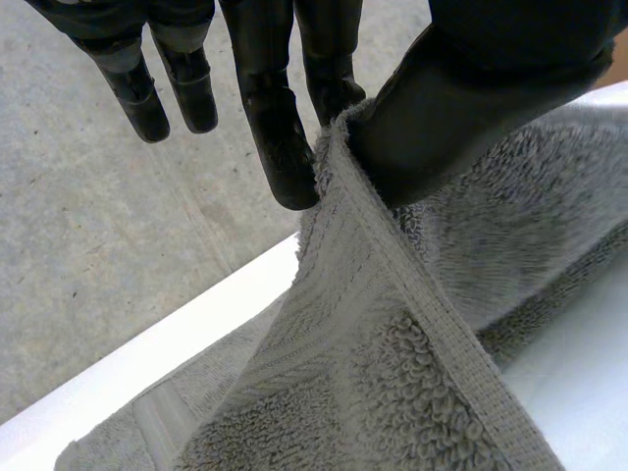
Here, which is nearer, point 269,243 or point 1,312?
point 1,312

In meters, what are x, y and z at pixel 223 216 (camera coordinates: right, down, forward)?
(-0.158, -0.039, 0.663)

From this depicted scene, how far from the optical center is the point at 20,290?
0.51 meters

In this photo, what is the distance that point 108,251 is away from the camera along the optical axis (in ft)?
1.86

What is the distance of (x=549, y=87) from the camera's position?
0.07m

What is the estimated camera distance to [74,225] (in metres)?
0.55

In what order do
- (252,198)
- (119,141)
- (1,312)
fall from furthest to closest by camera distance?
1. (252,198)
2. (119,141)
3. (1,312)

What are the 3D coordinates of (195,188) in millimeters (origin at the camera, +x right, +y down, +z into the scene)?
(-198, -83, 638)

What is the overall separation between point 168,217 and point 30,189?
182mm

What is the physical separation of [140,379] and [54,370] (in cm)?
19.0

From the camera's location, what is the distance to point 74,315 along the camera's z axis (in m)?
0.54

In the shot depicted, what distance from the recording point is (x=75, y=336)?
543 mm

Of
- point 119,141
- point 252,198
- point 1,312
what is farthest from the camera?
point 252,198

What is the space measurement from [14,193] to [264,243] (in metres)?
0.37

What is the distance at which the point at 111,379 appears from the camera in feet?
1.54

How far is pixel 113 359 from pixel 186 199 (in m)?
0.26

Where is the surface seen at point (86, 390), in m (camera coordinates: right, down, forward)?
(-0.283, 0.188, 0.474)

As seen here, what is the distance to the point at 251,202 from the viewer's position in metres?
0.69

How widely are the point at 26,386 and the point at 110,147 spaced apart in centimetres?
34.9

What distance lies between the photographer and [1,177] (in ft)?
1.65

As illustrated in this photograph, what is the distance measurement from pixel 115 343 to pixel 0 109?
35.4 centimetres

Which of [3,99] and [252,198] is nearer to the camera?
[3,99]

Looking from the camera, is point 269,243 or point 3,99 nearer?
point 3,99
